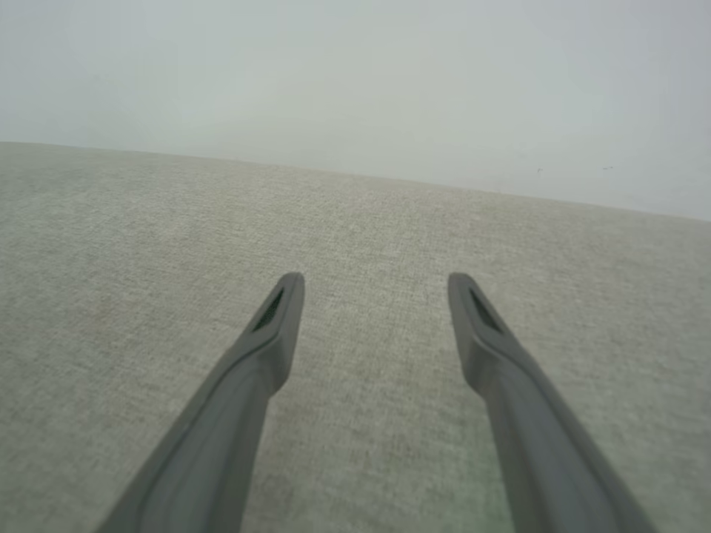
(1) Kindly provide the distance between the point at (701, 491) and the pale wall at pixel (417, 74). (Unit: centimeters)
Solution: 41 centimeters
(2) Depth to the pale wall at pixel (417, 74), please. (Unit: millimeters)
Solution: 397 millimeters
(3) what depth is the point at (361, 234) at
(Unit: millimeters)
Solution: 202 millimeters
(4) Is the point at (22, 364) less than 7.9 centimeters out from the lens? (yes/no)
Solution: No
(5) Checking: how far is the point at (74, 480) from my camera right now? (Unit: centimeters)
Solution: 10 centimeters
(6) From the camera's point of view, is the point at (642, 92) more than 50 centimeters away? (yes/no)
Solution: No
